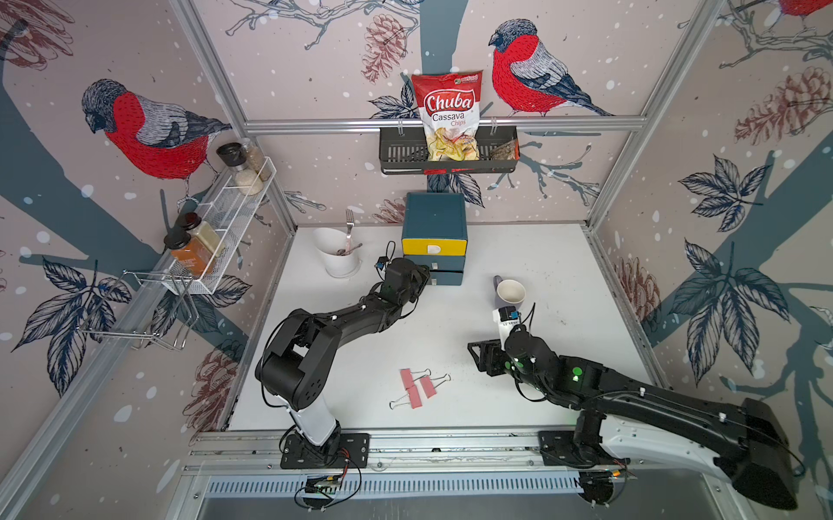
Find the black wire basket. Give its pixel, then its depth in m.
(502, 156), 0.908 m
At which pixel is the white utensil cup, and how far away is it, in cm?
(345, 263), 100.1 cm
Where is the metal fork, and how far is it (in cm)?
(350, 216), 104.3 cm
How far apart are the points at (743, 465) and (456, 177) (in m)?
0.963
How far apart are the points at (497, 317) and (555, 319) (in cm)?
36.4
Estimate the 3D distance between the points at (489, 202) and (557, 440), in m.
0.798
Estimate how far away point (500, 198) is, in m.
1.216
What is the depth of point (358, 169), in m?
1.102
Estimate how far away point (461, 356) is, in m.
0.901
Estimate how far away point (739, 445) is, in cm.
41.9
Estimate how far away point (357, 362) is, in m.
0.919
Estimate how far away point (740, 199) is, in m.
0.681
